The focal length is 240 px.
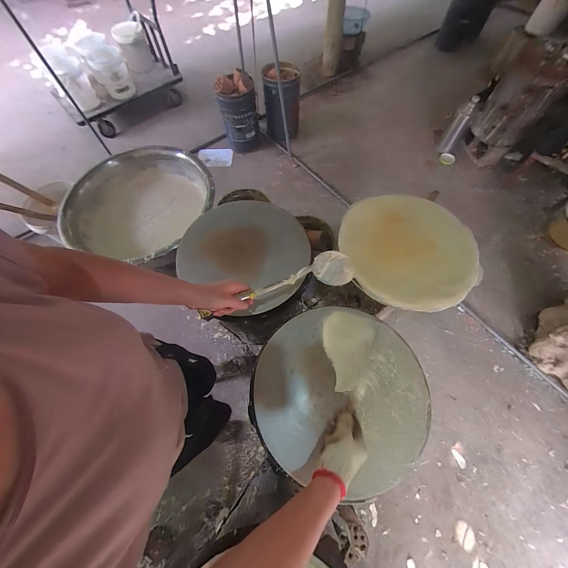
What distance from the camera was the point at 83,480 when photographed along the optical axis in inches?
7.45

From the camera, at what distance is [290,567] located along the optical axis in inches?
11.31

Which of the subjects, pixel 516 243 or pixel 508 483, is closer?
pixel 508 483

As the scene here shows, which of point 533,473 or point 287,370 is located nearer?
point 287,370

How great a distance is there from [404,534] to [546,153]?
243.6 cm

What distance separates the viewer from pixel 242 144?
2.064m

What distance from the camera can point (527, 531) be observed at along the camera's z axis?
3.434 feet

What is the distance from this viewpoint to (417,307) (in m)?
0.629

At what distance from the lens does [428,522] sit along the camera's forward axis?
3.502 feet

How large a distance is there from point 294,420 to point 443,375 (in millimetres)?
1159

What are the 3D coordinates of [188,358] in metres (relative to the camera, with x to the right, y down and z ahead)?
(-0.219, 0.172, 0.555)

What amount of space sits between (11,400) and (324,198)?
190.2cm

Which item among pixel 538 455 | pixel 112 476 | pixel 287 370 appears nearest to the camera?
pixel 112 476

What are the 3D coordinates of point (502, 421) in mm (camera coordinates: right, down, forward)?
(1104, 695, 1219)

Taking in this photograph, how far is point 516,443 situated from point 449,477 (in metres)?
0.385

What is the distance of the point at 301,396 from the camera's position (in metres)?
0.555

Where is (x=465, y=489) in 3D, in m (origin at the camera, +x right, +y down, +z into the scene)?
(0.838, 0.949, 1.116)

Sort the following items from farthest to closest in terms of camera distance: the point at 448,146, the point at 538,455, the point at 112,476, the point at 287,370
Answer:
the point at 448,146
the point at 538,455
the point at 287,370
the point at 112,476

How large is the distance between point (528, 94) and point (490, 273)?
1.242m

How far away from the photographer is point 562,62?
1.458 meters

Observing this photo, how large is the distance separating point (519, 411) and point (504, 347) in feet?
1.072

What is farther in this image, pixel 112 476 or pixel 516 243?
pixel 516 243

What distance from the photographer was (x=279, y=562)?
0.952 ft
